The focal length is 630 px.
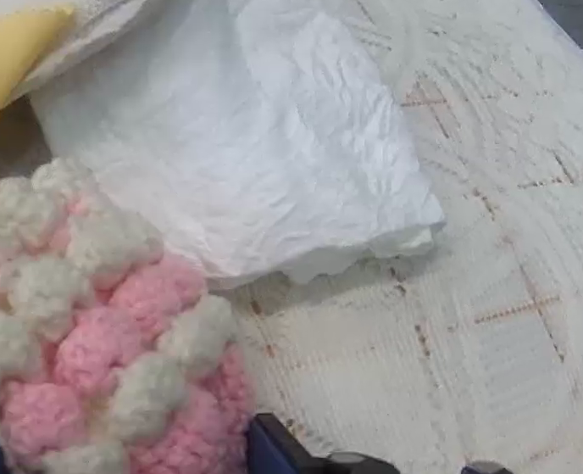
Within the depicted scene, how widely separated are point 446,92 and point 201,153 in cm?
12.6

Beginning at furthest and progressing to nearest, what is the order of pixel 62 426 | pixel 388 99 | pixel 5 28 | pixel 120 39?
pixel 388 99 → pixel 120 39 → pixel 5 28 → pixel 62 426

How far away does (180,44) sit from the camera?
0.613ft

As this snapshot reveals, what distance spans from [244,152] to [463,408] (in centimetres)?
10.0

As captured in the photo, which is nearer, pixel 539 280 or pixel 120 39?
pixel 120 39

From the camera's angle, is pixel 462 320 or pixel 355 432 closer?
pixel 355 432

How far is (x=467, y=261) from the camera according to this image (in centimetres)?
21.2

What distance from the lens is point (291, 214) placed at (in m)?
0.18

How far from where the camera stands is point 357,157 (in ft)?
0.64

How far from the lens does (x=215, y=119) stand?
18.7cm

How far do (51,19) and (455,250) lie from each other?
149mm

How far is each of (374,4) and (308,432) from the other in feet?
0.68

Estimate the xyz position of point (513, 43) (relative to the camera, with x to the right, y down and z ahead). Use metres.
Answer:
(0.114, -0.095, 0.292)

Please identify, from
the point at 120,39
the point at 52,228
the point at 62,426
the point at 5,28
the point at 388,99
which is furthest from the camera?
the point at 388,99

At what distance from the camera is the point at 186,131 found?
18.6cm

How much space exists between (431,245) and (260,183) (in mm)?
59

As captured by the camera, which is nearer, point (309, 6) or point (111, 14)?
point (111, 14)

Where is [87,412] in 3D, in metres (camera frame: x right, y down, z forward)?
(-0.032, 0.028, 0.095)

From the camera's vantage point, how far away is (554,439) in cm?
18.0

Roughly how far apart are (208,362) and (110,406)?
2.0cm

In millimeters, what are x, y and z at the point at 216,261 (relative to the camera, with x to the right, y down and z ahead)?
(-20, 7, 172)

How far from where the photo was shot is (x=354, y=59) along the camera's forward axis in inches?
8.34

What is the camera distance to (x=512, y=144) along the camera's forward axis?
0.820 feet
